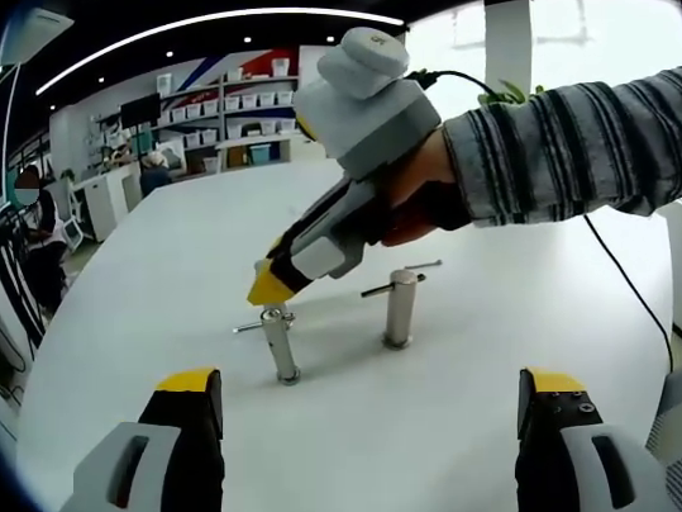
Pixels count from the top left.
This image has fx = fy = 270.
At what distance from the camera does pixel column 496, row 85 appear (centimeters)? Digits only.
208.2

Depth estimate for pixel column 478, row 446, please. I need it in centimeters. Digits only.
12.2

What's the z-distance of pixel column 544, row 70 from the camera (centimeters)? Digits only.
153.6

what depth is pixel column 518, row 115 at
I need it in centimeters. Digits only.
11.6

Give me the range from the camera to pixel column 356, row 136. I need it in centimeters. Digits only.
12.9

